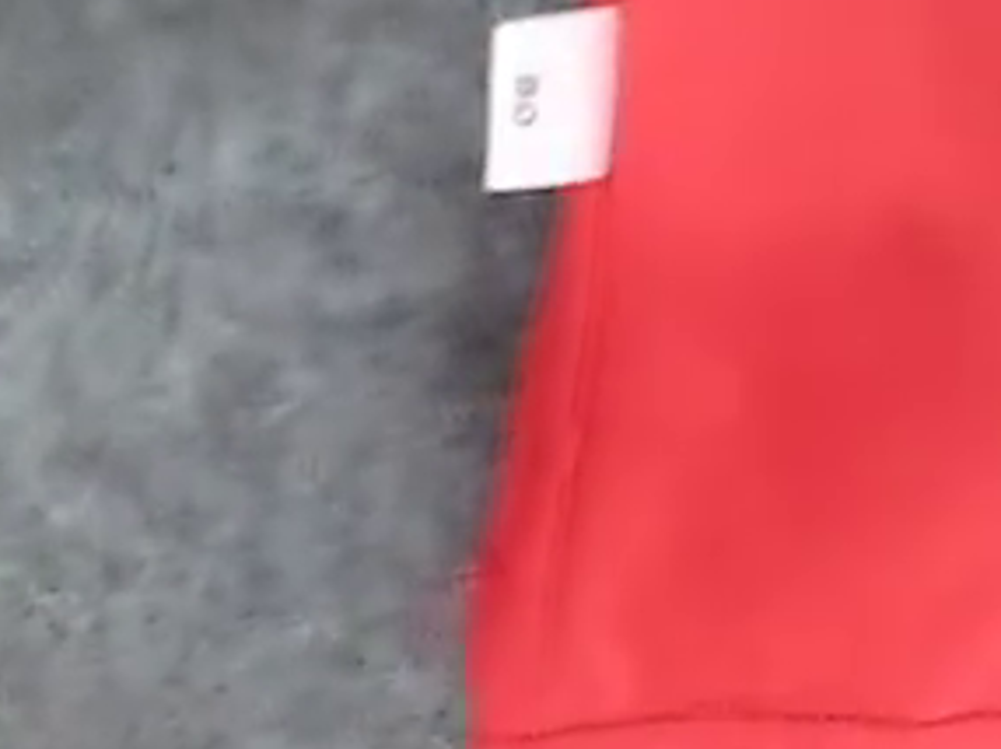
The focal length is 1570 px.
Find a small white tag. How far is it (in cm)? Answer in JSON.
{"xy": [551, 103], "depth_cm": 14.2}
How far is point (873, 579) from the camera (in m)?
0.17
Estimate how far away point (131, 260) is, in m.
0.17
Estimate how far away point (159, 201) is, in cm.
17.1
